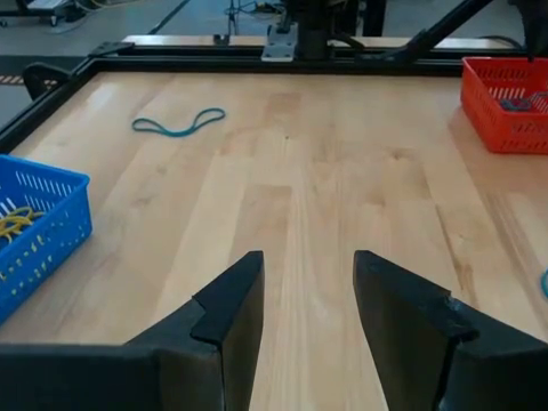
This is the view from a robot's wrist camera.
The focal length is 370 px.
Prompt: Before grasping, the arm should get the blue basket at 11,183 into the image centre. Should the camera yaw left or right?
Response: left

Prompt: Suppose another picture is butted against this photo's right edge. Is the red basket at 541,130 nearer that shared border than the opposite edge?
Response: yes

